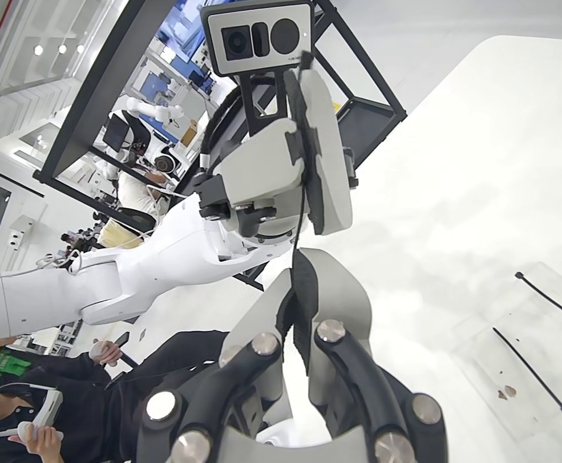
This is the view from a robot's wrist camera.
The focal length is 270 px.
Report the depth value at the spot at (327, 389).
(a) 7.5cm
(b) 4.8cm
(a)
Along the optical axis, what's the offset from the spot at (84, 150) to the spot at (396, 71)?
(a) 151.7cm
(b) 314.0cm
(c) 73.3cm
(c)
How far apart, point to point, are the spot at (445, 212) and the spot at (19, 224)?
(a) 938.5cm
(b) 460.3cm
(b)
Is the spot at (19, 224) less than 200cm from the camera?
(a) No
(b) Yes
(a)
